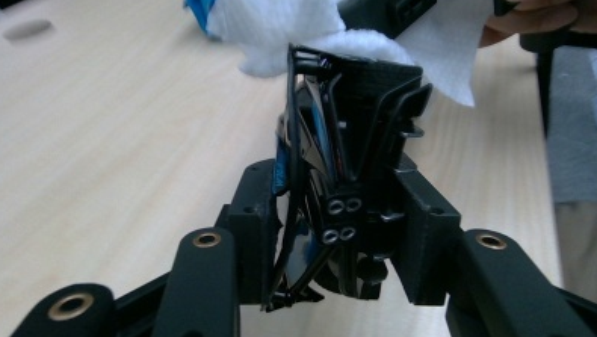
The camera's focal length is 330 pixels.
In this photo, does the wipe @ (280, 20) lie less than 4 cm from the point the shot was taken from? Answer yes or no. no
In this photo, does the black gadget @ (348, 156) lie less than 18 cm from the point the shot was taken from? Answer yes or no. yes
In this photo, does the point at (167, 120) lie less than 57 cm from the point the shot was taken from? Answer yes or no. yes
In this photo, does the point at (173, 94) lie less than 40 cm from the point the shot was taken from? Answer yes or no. yes
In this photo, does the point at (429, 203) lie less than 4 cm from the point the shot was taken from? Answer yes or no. no
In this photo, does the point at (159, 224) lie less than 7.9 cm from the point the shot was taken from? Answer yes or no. no
